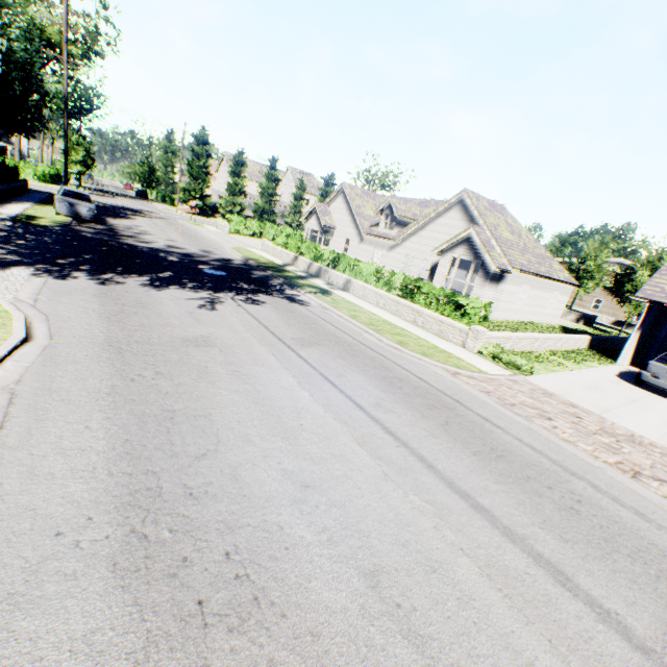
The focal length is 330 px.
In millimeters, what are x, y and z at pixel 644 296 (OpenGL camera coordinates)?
(14750, 1754, -15812)

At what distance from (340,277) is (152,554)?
1675cm

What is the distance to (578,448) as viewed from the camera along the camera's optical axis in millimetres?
6949

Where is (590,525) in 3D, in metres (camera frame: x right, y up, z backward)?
(3.66, -2.74, -4.75)

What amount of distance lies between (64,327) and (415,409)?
24.0 feet

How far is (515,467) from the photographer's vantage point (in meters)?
5.72

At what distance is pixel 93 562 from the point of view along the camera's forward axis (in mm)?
2805

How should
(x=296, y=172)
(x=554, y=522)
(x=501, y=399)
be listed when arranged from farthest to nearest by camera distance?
(x=296, y=172) > (x=501, y=399) > (x=554, y=522)

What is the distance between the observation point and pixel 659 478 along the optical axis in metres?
6.46

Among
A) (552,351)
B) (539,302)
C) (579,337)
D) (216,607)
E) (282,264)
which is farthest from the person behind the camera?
(539,302)

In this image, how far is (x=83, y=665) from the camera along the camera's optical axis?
7.27 ft

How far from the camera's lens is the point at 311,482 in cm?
428

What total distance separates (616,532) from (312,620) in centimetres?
467

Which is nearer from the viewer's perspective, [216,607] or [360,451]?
[216,607]

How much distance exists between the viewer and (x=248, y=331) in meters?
8.95

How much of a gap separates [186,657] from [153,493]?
1599mm

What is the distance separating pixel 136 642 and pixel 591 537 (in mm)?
5403

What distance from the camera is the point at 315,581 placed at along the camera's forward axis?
311 centimetres

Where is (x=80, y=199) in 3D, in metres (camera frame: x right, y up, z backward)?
(-15.32, 8.12, -20.22)

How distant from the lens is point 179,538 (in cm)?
318

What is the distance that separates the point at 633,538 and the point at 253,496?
17.5ft

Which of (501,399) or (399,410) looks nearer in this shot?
(399,410)

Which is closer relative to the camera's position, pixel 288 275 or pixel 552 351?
pixel 552 351
